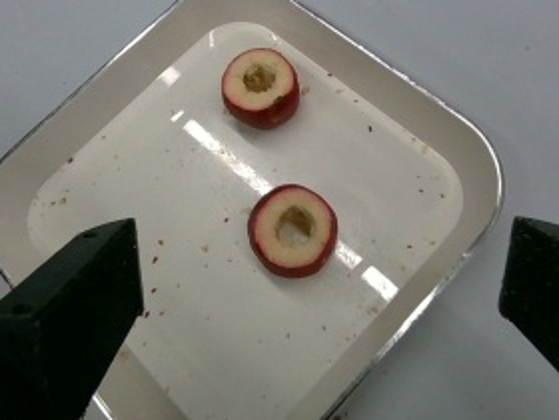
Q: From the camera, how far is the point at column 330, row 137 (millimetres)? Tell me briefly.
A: From the viewpoint of this photo, the point at column 330, row 137 is 169 mm away.
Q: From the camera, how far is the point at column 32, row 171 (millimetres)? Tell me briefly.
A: From the viewpoint of this photo, the point at column 32, row 171 is 177 mm away.
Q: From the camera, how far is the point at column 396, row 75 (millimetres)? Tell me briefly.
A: From the viewpoint of this photo, the point at column 396, row 75 is 156 mm away.
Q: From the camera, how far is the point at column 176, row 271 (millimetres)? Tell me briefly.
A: From the viewpoint of this photo, the point at column 176, row 271 is 161 mm away.
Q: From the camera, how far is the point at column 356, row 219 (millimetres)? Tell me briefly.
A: From the viewpoint of this photo, the point at column 356, row 219 is 158 mm away.
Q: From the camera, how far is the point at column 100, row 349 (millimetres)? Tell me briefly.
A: From the viewpoint of this photo, the point at column 100, row 349 is 78 mm away.
